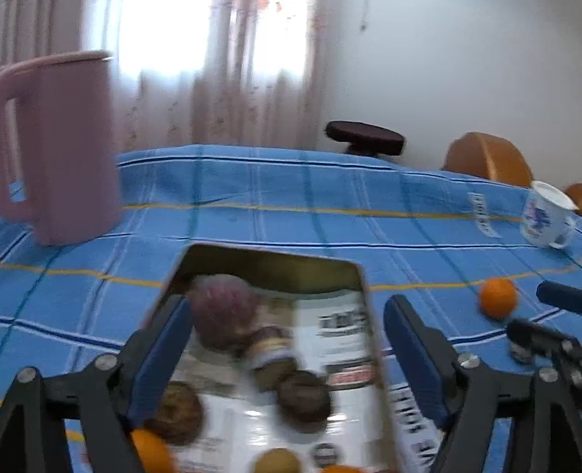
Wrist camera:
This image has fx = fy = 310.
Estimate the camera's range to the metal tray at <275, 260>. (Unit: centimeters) 25.5
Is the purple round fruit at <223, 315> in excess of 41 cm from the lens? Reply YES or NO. NO.
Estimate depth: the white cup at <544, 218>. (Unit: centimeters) 39.6
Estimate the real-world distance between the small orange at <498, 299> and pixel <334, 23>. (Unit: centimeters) 268.1
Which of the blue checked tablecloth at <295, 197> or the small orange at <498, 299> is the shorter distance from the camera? small orange
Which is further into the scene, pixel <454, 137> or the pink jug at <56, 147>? pixel <454, 137>
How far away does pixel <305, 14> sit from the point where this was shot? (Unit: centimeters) 178.0
